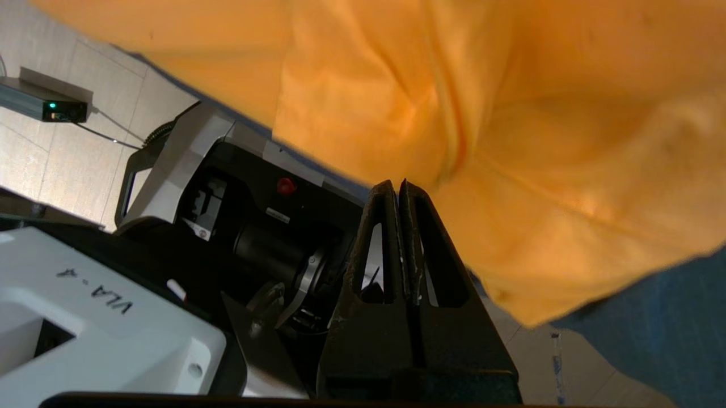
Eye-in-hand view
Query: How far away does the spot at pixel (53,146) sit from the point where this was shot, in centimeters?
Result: It's roughly 97.7 cm from the lens.
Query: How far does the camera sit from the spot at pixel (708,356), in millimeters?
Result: The depth is 174 mm.
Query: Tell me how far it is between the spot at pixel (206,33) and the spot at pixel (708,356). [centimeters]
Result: I'd say 28.9 cm.
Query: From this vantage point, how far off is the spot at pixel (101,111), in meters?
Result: The spot at pixel (101,111) sits about 0.910 m away.
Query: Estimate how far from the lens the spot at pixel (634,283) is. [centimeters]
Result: It's about 16.4 cm away.
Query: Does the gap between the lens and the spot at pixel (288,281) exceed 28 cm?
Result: Yes
